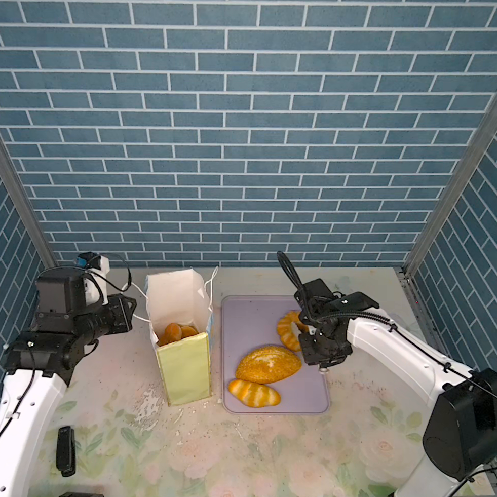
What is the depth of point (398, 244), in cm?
121.7
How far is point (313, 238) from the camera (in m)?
1.19
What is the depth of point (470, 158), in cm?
96.0
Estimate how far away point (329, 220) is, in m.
1.14
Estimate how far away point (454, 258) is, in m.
1.06
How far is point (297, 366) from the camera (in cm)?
98.3
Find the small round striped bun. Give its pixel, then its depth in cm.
(177, 331), 98.1 cm
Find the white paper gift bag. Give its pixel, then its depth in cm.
(183, 296), 94.0 cm
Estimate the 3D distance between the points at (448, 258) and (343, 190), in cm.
37.1
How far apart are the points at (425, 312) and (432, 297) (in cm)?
5.5
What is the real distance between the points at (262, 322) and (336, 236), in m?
0.38
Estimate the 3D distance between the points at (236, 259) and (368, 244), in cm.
43.2
